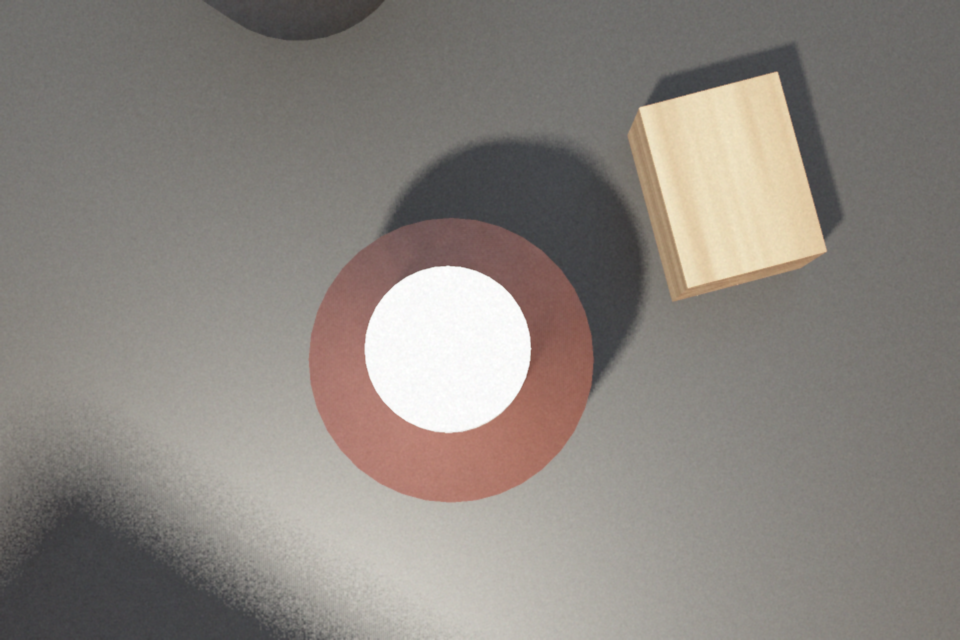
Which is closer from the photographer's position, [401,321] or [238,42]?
[401,321]

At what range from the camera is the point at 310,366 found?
1.447 feet

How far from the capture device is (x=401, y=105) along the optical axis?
539mm

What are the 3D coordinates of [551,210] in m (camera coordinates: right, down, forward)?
(0.017, -0.027, 0.537)

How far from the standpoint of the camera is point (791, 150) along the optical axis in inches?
19.53

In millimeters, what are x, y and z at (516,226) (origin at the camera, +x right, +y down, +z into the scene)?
(9, -23, 537)

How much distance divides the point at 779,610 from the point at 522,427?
132 mm

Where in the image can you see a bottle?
(451, 360)

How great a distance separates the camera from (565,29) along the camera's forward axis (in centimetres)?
54.0

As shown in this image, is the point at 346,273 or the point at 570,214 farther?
the point at 570,214

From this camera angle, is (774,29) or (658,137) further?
(774,29)

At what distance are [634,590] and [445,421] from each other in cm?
14.5

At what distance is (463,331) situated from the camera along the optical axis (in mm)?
401

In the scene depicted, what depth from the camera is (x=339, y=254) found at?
53.6 centimetres

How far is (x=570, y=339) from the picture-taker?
0.434 metres

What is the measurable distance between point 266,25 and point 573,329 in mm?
117

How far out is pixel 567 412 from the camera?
43.6cm

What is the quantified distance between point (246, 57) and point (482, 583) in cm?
14.0
